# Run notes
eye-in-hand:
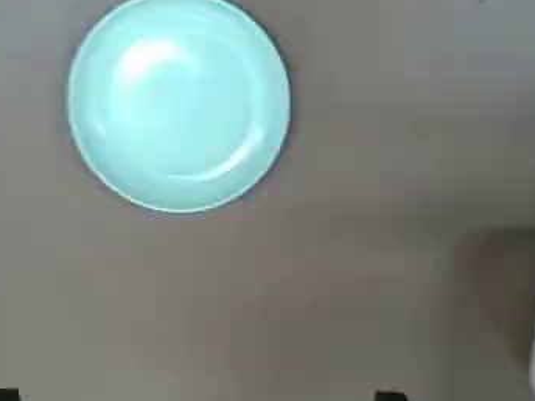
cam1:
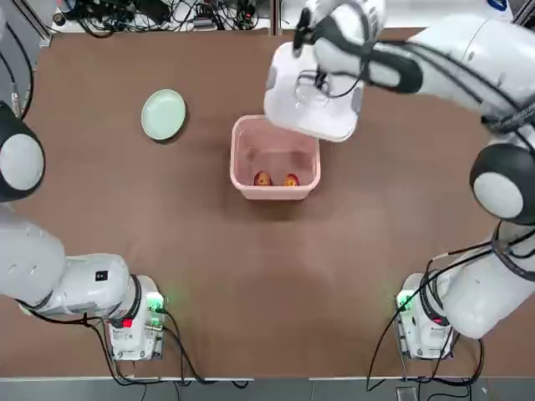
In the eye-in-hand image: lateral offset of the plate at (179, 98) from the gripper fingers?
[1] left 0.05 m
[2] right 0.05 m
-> 1
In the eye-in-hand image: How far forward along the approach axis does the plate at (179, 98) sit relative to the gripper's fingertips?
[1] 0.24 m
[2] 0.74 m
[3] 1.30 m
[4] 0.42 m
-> 4
